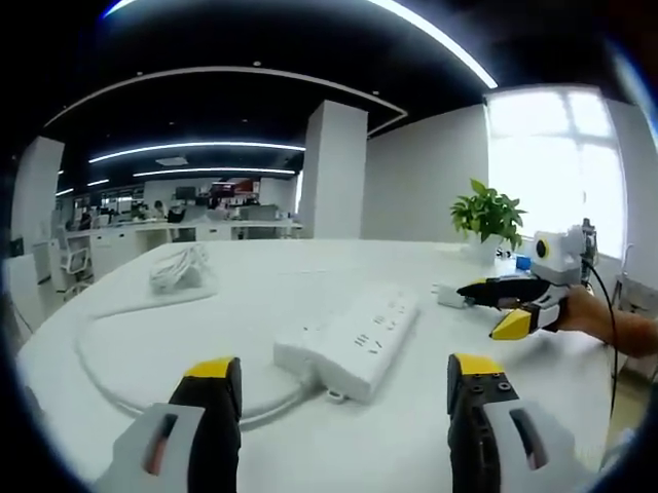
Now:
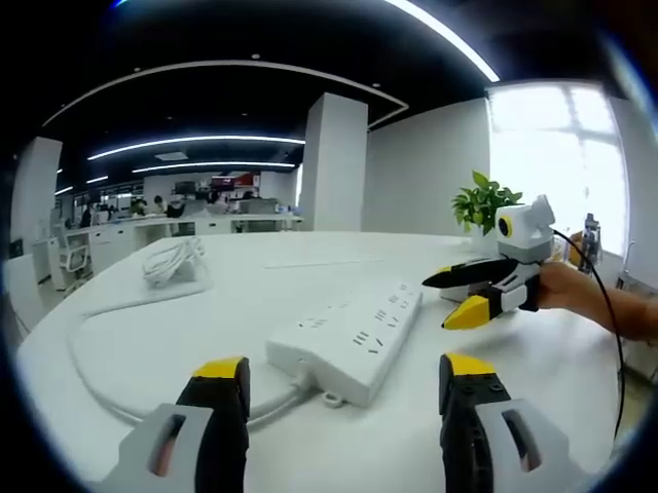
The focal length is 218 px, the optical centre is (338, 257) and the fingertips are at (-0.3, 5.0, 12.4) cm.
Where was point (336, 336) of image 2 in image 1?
[338, 338]
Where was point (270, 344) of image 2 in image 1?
[277, 345]
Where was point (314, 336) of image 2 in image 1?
[318, 338]
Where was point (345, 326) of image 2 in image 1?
[347, 329]
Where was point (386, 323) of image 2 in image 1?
[384, 326]
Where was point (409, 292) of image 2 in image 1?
[407, 298]
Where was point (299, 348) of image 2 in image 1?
[305, 349]
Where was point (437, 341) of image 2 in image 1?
[433, 343]
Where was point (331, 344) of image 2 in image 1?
[334, 346]
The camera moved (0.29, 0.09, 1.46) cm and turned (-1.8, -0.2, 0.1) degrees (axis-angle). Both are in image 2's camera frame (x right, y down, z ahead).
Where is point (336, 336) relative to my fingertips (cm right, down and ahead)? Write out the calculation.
Same point in image 1: (338, 338)
Lens distortion: small
Corrected for the turn = (338, 338) rotated by (1.8, 0.2, -0.1) degrees = (339, 330)
Shift in y = 330 − 336 = -6 px, too small to triangulate
Depth by eye ≈ 15.8 cm
Right of the camera ≈ -0.1 cm
Down from the camera ≈ 6.0 cm
From the fingertips = (right, down, depth) − fingertips = (-0.1, 6.0, 15.8) − (-0.3, 5.0, 12.4) = (0.2, 1.0, 3.4) cm
Between the fingers? no
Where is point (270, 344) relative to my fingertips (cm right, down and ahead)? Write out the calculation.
Same point in image 1: (277, 345)
Lens distortion: small
Corrected for the turn = (277, 345) rotated by (1.8, 0.2, -0.1) degrees = (279, 337)
Shift in x = 279 − 270 = 9 px, too small to triangulate
Depth by eye ≈ 15.4 cm
Right of the camera ≈ -5.2 cm
Down from the camera ≈ 6.8 cm
From the fingertips = (right, down, depth) − fingertips = (-5.2, 6.8, 15.4) − (-0.3, 5.0, 12.4) = (-4.9, 1.8, 3.0) cm
Between the fingers? no
